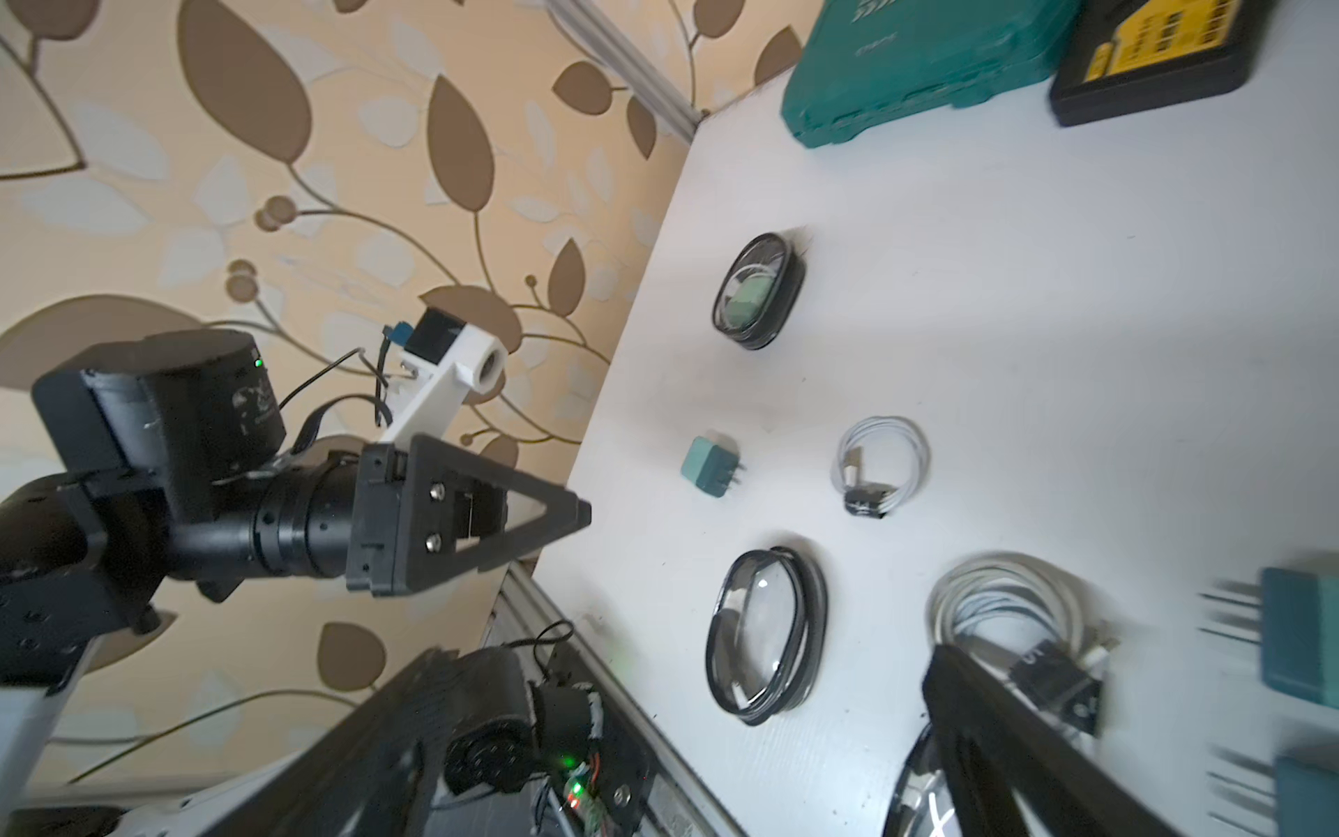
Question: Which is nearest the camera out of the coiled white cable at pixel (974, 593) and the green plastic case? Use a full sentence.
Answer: Comparing how far the coiled white cable at pixel (974, 593) and the green plastic case are from the camera, the nearer is the coiled white cable.

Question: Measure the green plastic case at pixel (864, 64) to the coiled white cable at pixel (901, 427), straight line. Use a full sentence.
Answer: The green plastic case at pixel (864, 64) and the coiled white cable at pixel (901, 427) sit about 297 millimetres from each other.

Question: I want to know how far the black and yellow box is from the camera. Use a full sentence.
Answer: The depth of the black and yellow box is 274 millimetres.

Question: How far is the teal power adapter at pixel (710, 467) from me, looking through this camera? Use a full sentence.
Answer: From where the picture was taken, the teal power adapter at pixel (710, 467) is about 427 millimetres away.

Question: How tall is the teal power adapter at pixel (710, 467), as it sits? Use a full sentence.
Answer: In this pose, the height of the teal power adapter at pixel (710, 467) is 27 millimetres.

